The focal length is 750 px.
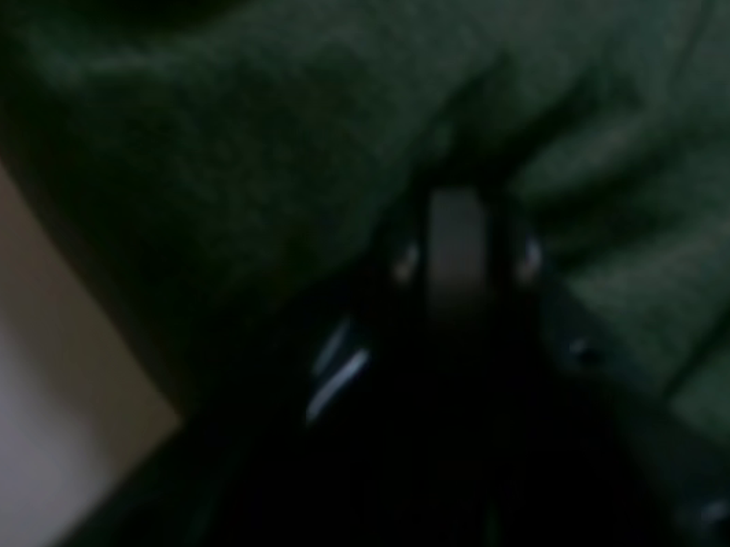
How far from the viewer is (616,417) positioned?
0.240ft

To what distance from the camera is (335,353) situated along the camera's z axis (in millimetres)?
85

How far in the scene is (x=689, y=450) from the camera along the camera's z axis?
0.222 ft

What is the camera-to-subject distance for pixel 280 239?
109 millimetres

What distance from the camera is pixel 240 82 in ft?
0.355

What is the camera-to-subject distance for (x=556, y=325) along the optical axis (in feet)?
0.288
